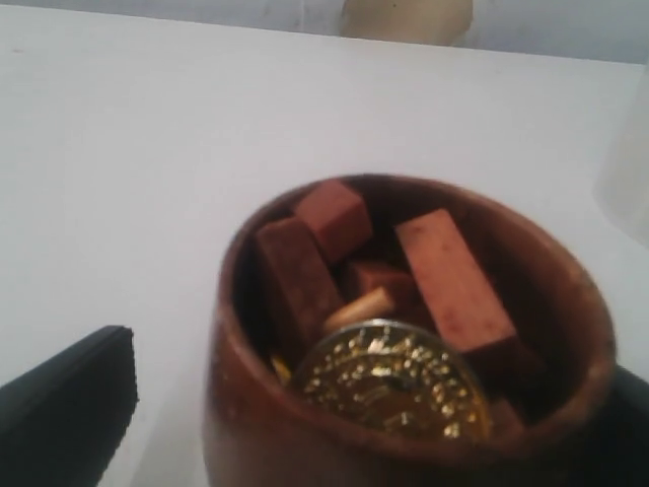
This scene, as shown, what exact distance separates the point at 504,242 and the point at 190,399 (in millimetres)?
104

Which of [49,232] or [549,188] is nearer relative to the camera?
[49,232]

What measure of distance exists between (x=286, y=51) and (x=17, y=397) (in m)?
0.392

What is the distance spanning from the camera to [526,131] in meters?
0.340

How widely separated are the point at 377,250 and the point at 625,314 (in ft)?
0.474

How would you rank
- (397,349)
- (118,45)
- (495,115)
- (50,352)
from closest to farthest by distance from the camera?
(397,349) → (50,352) → (495,115) → (118,45)

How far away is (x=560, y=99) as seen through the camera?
0.397m

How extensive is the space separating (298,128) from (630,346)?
0.207m

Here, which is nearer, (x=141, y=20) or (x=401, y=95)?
(x=401, y=95)

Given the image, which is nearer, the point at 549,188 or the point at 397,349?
the point at 397,349

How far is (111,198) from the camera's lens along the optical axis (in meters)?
0.231

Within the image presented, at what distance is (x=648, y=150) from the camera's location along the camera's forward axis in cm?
22.7

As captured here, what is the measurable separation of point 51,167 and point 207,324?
0.133 metres

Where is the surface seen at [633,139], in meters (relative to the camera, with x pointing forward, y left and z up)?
(0.239, -0.147, 0.039)

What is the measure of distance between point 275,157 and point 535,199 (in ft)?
0.468

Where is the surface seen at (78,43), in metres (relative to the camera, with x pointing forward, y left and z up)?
(0.394, 0.191, 0.139)

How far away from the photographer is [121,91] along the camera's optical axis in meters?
0.328

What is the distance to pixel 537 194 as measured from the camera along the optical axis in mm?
272

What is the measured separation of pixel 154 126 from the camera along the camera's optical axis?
29.4 centimetres

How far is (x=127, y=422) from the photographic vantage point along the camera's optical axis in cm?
10.7

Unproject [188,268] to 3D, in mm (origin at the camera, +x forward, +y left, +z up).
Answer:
(198, 54, -19)

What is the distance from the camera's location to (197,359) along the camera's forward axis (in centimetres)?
16.3

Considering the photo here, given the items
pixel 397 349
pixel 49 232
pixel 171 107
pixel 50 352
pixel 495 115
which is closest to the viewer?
pixel 397 349
